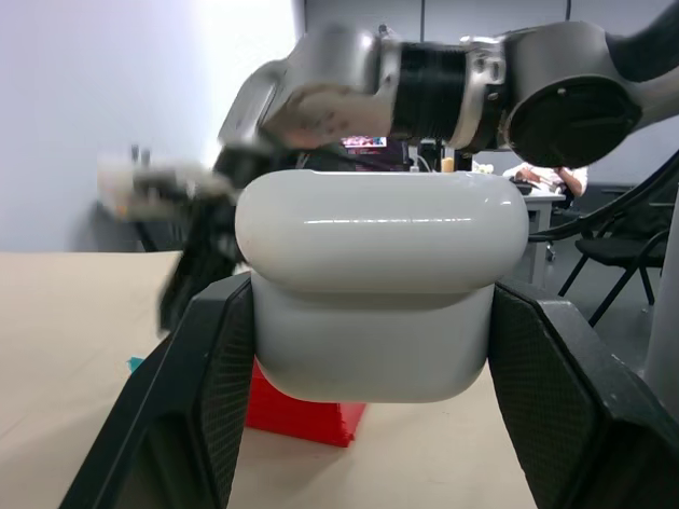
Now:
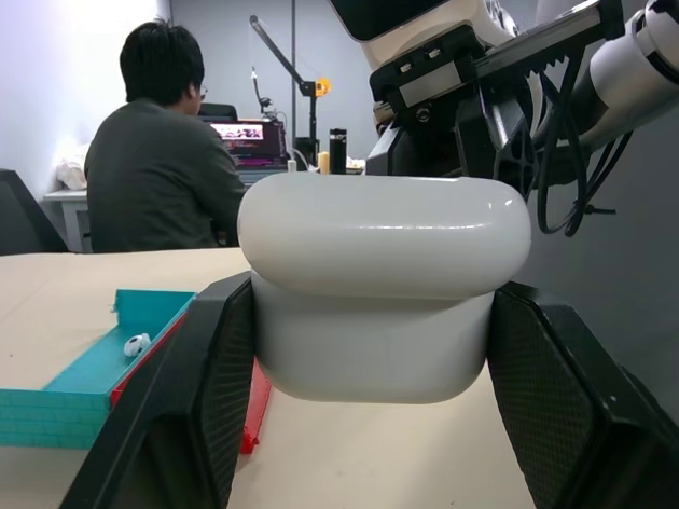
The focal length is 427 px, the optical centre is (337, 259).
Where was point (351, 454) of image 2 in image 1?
[445, 464]
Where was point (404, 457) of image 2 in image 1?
[501, 477]
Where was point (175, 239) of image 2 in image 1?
hidden
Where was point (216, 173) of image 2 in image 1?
hidden
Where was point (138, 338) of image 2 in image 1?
hidden
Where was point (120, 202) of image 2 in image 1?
hidden
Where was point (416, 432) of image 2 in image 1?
hidden
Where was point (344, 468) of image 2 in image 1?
[435, 476]
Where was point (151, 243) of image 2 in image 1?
hidden
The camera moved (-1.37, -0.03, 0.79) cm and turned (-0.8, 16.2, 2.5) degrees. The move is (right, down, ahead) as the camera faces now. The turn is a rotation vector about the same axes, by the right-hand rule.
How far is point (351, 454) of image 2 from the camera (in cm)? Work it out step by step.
Same point in image 1: (445, 464)
Lens distortion: small
Corrected for the turn = (445, 464) rotated by (0.8, -16.2, -2.5) degrees = (330, 448)
Disparity in x = 330 - 351 = -21 px
Pixels from centre = 330 - 337 = -7 px
Depth = (focal length * move right - pixels from centre * move ahead) / disparity = (427 * (-1.37) - (-7) * 0.79) / (-21) = (-584.99 - (-5.53)) / (-21) = -579.46 / (-21) = 27.6 cm
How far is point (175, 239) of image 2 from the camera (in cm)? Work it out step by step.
Same point in image 1: hidden, so can't triangulate
Depth by eye: about 92.6 cm
